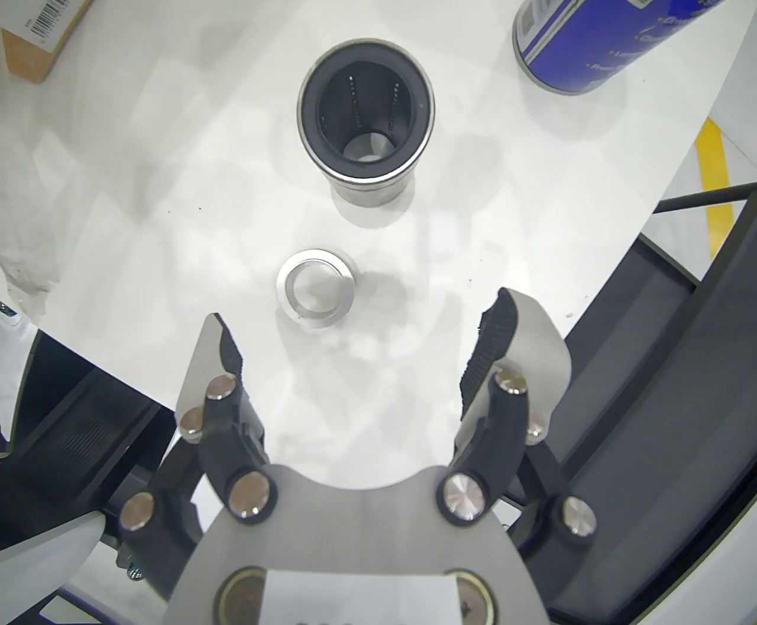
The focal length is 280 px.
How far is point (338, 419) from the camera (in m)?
0.21
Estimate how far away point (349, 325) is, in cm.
19.0
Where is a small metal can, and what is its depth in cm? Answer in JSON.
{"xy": [571, 46], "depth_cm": 11.8}
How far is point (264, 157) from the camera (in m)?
0.17
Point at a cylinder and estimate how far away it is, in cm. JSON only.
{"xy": [366, 98], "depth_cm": 12.4}
